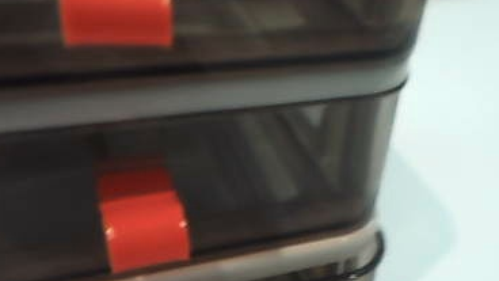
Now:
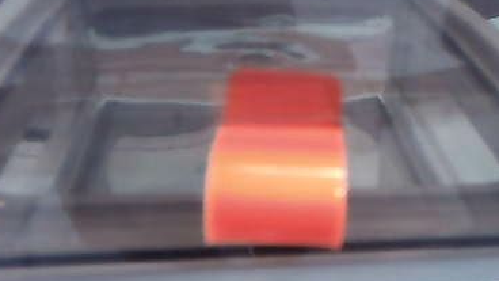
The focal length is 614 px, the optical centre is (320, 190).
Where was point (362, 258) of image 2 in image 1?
[201, 73]
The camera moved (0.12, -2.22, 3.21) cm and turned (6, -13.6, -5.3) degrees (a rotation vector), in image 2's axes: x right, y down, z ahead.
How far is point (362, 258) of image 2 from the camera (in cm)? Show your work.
Same point in image 1: (201, 73)
Lens distortion: small
Corrected for the turn = (201, 73) rotated by (-6, 13.6, 5.3) degrees = (357, 137)
Disparity in y = 137 - 258 = -121 px
Pixels from centre = 137 - 190 = -53 px
Depth = (focal length · move down - pixels from centre · move ahead) / disparity = (614 · (-2.22) - (-53) · 3.21) / (-121) = (-1363.08 - (-170.13)) / (-121) = -1192.95 / (-121) = 9.9 cm
